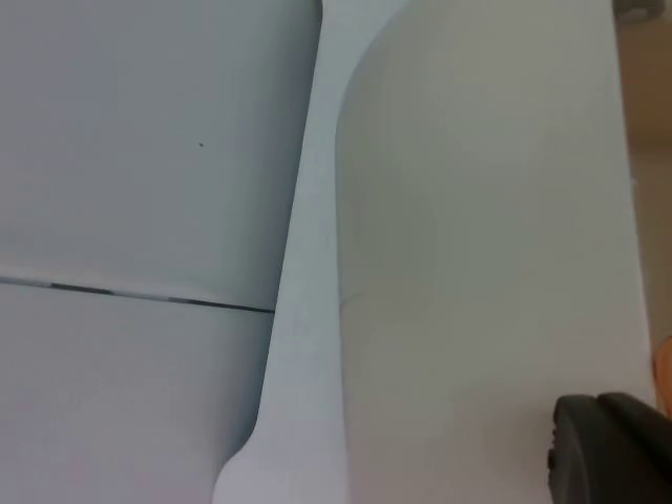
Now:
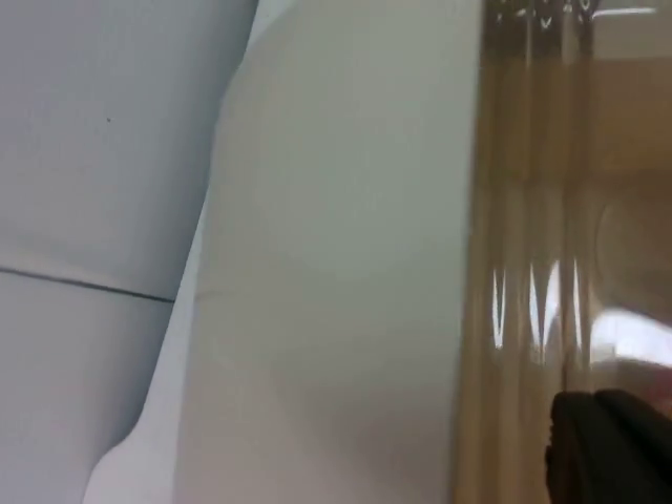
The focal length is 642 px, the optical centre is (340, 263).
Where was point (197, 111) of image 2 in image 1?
[277, 129]
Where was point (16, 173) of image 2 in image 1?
[130, 204]
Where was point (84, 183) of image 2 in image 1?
[187, 207]
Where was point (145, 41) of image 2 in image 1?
[226, 69]
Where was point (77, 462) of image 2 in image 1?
[202, 471]
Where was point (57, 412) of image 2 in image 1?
[182, 424]
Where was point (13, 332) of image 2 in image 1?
[139, 351]
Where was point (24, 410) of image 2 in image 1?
[154, 423]
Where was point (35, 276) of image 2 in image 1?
[153, 298]
